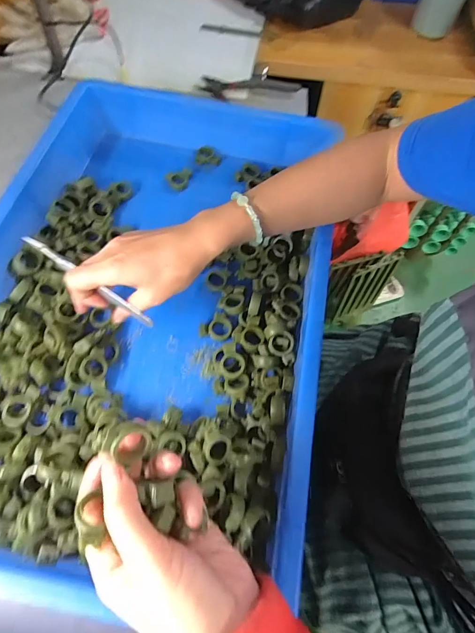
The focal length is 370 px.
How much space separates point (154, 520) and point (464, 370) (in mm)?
259

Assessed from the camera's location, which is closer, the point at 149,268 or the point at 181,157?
the point at 149,268

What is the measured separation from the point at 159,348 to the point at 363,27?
0.805 metres

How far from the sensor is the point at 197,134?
20.79 inches

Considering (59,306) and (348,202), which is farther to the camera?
(59,306)

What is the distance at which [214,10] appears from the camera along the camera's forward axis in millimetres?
740

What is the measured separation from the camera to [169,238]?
332mm

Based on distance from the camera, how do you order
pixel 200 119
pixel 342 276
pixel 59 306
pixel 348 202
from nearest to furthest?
pixel 348 202 → pixel 59 306 → pixel 200 119 → pixel 342 276

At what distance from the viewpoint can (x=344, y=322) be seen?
1.211 m

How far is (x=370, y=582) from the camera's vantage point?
429 mm

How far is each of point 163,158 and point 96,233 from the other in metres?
0.165

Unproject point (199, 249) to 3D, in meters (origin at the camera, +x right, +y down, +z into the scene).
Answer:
(-0.034, -0.061, 0.336)

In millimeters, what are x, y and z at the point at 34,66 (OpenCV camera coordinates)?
(-365, -452, 663)

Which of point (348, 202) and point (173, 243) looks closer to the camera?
point (173, 243)

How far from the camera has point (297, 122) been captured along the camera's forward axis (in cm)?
50.6

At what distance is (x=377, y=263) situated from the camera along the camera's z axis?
0.993 meters

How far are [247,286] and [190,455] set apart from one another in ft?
0.657

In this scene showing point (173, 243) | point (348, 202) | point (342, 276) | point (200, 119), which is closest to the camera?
point (173, 243)

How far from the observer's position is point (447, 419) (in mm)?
343

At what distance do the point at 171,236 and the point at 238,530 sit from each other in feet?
0.823

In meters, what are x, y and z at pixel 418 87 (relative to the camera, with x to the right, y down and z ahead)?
(0.356, -0.452, 0.699)

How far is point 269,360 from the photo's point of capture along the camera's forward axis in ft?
1.267

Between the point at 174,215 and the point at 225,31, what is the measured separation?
487 mm
